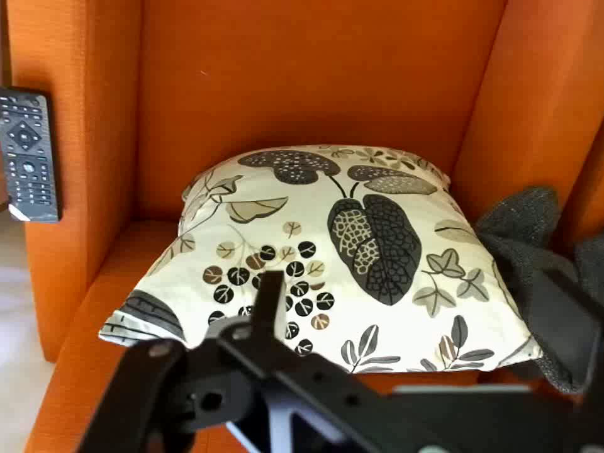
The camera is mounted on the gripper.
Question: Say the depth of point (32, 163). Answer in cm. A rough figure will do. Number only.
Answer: 56

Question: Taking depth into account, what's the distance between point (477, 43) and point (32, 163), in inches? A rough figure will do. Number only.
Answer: 27

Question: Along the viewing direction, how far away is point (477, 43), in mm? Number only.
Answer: 764

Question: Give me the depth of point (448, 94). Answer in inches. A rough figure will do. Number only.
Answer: 31

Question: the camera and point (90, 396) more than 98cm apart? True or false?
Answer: false

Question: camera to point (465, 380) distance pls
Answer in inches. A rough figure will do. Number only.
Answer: 26

